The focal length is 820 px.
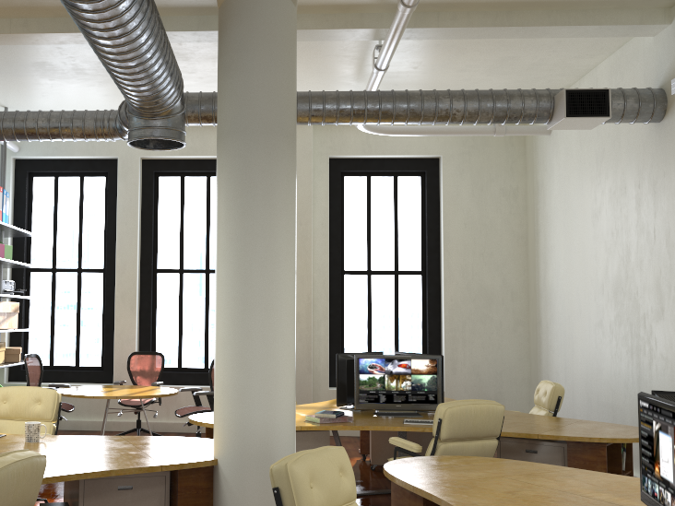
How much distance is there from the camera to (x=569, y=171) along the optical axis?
10.4 m

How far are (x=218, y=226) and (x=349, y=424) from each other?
99.8 inches

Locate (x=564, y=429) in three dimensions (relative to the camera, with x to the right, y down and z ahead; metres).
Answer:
(1.83, 1.44, 7.07)

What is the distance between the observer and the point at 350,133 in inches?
468

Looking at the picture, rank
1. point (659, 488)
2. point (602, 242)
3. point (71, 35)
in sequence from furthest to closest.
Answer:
point (602, 242)
point (71, 35)
point (659, 488)

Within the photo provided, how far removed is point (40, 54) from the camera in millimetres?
8471

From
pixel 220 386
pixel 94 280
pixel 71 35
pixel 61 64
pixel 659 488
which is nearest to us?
pixel 659 488

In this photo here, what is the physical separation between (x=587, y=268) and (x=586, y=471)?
5.00 meters

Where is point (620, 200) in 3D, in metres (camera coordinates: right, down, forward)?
(2.85, -0.54, 8.93)

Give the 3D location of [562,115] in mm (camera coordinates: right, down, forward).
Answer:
(1962, -1222, 7659)

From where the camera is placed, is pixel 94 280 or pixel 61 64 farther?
pixel 94 280

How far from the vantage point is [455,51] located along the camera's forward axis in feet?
29.1

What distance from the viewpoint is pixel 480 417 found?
20.8 ft

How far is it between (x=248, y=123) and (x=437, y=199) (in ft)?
23.9

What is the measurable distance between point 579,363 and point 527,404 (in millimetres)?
1950

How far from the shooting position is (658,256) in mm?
8083

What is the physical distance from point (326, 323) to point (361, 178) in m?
8.69

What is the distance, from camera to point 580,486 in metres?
4.62

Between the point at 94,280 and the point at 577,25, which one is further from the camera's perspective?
the point at 94,280

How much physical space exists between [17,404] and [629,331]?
596cm

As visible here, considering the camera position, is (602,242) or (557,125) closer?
(557,125)

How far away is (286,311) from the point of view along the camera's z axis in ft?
16.7

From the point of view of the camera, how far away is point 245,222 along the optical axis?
5038 mm
